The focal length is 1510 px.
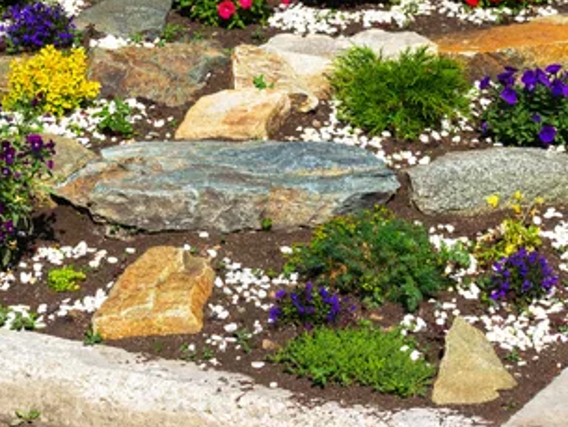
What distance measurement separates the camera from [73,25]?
824 centimetres

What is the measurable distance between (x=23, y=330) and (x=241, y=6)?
320 centimetres

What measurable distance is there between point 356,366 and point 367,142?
2095 mm

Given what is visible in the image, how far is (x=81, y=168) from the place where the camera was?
650 centimetres

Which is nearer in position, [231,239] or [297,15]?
[231,239]

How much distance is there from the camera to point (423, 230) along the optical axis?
597 cm

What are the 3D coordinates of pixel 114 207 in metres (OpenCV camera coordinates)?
(-0.70, -0.02, 6.28)

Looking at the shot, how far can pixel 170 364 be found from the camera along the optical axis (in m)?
5.21

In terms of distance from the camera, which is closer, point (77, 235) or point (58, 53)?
point (77, 235)

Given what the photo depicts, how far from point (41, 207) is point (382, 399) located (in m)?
2.07

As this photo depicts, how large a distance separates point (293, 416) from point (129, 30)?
375 cm

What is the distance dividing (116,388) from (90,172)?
1.55 metres

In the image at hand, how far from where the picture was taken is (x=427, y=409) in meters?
4.89

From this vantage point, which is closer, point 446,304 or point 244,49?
point 446,304

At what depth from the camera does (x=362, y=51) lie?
7407 millimetres

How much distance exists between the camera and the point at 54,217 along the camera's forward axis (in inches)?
251

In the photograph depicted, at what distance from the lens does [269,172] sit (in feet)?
21.0

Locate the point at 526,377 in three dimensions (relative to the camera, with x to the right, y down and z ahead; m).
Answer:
(0.82, 0.56, 5.15)

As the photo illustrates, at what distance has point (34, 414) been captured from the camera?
17.1 ft

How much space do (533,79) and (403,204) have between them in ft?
3.01

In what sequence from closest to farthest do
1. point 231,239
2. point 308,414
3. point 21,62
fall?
1. point 308,414
2. point 231,239
3. point 21,62

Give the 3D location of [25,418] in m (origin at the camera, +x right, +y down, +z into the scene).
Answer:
(-0.89, 0.71, 5.22)

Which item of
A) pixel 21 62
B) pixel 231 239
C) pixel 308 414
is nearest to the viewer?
pixel 308 414
